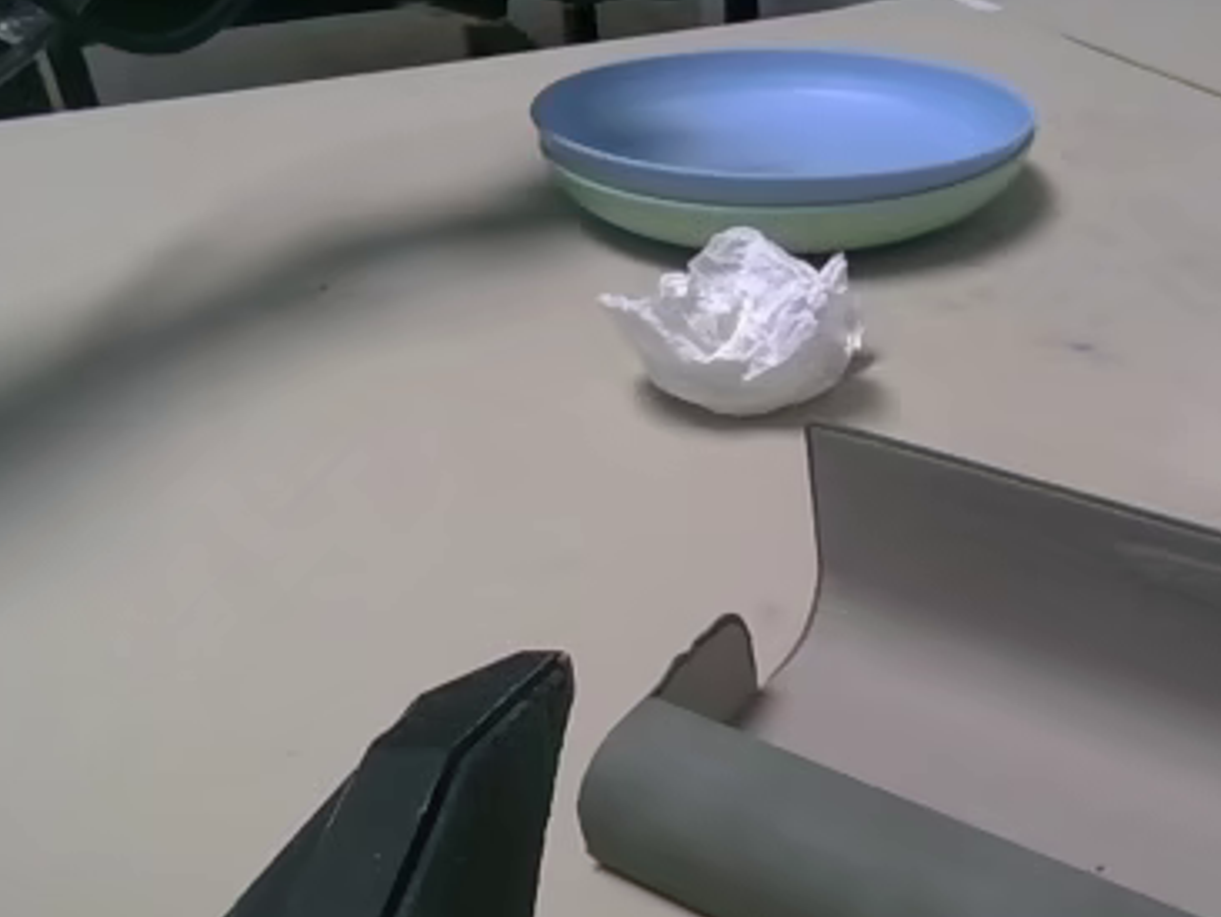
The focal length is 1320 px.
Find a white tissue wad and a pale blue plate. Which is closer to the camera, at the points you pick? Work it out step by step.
White tissue wad: pixel (752, 335), depth ≈ 35.6 cm
Pale blue plate: pixel (798, 128), depth ≈ 56.2 cm
Comparison: 35.6 < 56.2
Closer: white tissue wad
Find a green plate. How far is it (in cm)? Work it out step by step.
Location: (835, 228)
Opposite edges: (589, 212), (986, 203)
Apparent size = sqrt((986 - 589)^2 + (212 - 203)^2) = 397 px
True size ≈ 14.3 cm
Distance from the camera = focal length * true size / apparent size = 1320 * 14.3 / 397 = 47.5 cm
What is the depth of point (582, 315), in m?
0.430
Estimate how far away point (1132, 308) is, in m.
0.441
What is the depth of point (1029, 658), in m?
0.268
